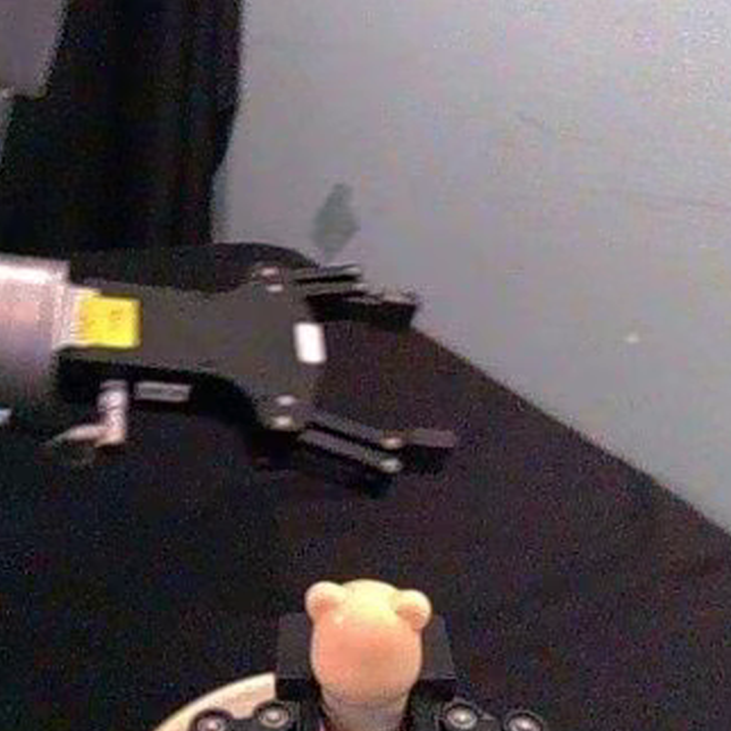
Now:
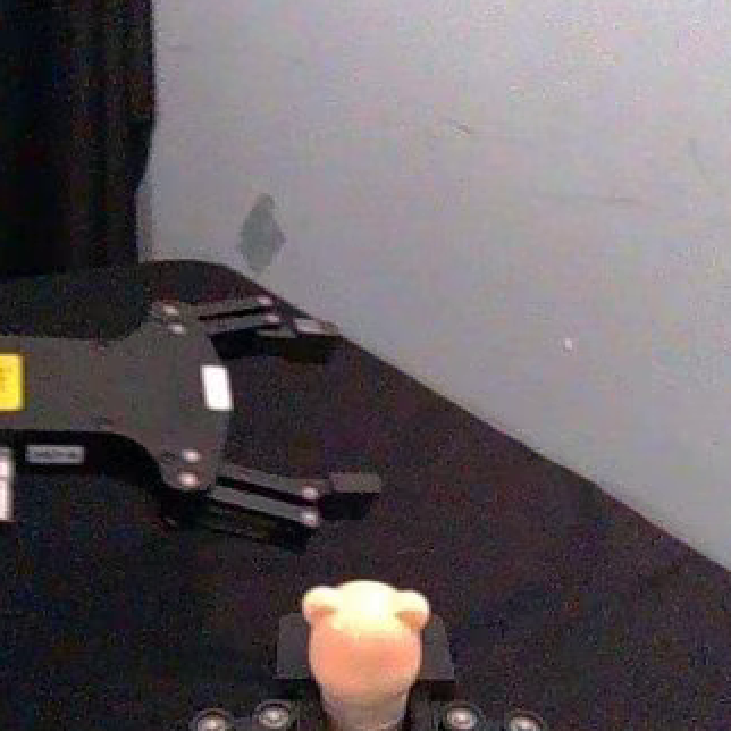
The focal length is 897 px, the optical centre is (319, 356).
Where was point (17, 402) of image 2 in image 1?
[131, 342]
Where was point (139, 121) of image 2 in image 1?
[222, 109]
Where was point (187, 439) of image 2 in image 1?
[282, 386]
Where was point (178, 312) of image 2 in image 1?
[277, 273]
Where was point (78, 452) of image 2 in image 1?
[182, 391]
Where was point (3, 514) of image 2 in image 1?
[115, 439]
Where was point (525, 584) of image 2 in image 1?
[578, 559]
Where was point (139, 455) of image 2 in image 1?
[238, 397]
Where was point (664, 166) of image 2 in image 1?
out of view
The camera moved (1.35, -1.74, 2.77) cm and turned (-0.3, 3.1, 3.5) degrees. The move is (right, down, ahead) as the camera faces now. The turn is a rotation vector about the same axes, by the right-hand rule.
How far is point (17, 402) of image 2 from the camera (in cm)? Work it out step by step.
Match in image 1: (131, 342)
Lens distortion: small
Corrected for the turn = (131, 342) rotated by (0.3, -3.1, -3.5) degrees = (79, 350)
Parallax in x = 79 - 17 = 62 px
Pixels from centre = 79 - 319 = -240 px
Depth = (focal length * move right - pixels from centre * move ahead) / parallax = (897 * 1.35 - (-240) * 2.77) / 62 = (1210.95 - (-664.8)) / 62 = 1875.75 / 62 = 30.3 cm
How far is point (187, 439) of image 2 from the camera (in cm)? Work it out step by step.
Match in image 1: (282, 386)
Lens distortion: small
Corrected for the turn = (282, 386) rotated by (0.3, -3.1, -3.5) degrees = (235, 385)
Parallax in y = 385 - 439 = -54 px
Pixels from centre = 385 - 356 = 29 px
Depth = (focal length * move down - pixels from centre * move ahead) / parallax = (897 * (-1.74) - 29 * 2.77) / (-54) = (-1560.78 - 80.33) / (-54) = -1641.11 / (-54) = 30.4 cm
